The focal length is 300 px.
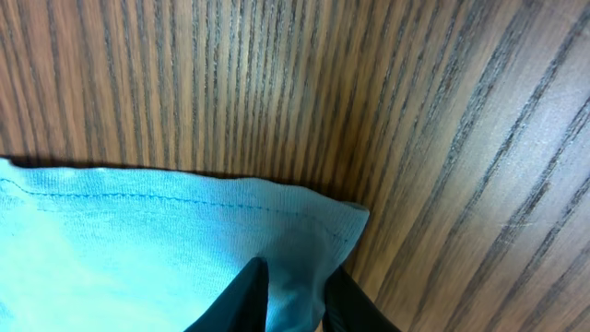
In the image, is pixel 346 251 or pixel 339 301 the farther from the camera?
pixel 346 251

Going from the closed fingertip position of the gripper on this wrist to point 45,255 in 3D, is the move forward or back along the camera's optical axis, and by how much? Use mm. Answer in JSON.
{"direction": "forward", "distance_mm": 18}

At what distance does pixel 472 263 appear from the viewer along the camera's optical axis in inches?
3.30

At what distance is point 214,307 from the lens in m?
0.062

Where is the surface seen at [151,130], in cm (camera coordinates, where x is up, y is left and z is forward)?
(1.0, 4.1, 8.6)

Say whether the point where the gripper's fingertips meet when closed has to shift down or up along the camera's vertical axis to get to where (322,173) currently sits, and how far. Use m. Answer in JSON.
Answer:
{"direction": "up", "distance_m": 0.032}

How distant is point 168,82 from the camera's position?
0.077 m

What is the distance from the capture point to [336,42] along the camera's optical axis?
0.217 feet

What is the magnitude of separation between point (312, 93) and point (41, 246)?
0.381ft

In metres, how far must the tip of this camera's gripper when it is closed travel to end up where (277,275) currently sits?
0.004

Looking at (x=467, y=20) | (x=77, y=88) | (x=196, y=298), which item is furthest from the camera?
(x=196, y=298)

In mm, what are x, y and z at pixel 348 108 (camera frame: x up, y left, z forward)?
(14, -13, 72)

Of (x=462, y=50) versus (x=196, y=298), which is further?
(x=196, y=298)

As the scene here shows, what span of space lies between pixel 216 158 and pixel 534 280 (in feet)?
0.314

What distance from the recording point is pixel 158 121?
83 mm

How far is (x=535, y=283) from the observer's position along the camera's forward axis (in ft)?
0.272

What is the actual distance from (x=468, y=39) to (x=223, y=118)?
0.059 metres

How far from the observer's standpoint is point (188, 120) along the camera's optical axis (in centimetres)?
8.1

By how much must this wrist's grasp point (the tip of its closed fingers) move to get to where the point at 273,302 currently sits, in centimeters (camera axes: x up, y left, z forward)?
(-1.0, 0.6, 0.3)

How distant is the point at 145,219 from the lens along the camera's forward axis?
97 millimetres

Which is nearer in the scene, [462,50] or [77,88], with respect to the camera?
[462,50]

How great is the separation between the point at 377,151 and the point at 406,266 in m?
0.038

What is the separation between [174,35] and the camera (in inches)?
2.88

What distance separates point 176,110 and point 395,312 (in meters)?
0.092

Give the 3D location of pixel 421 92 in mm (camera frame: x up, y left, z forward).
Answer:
(16, -29, 67)

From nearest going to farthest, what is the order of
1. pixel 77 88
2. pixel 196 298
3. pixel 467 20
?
1. pixel 467 20
2. pixel 77 88
3. pixel 196 298

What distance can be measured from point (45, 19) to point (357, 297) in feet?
0.340
